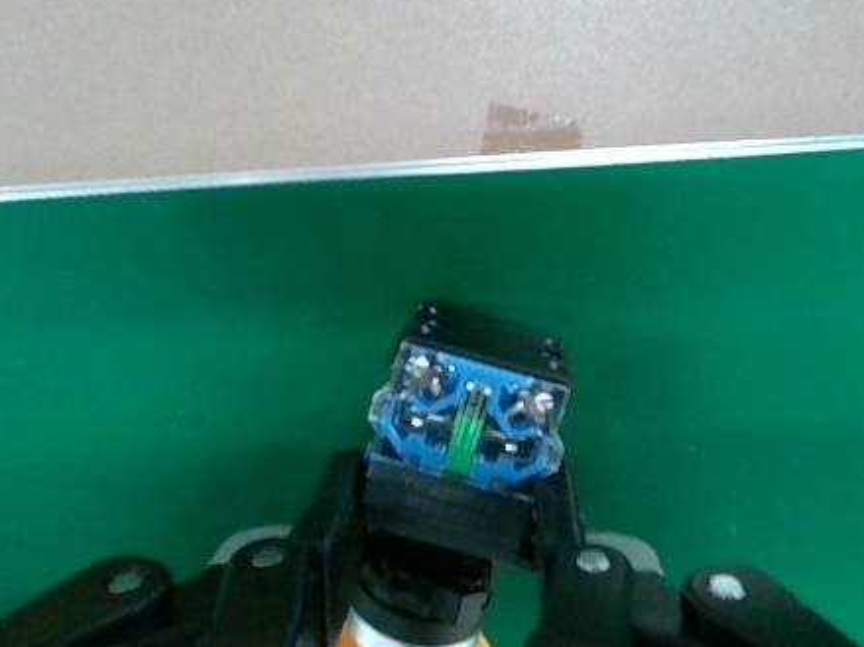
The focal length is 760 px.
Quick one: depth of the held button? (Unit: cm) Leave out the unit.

14.2

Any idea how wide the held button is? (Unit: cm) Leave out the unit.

3.4

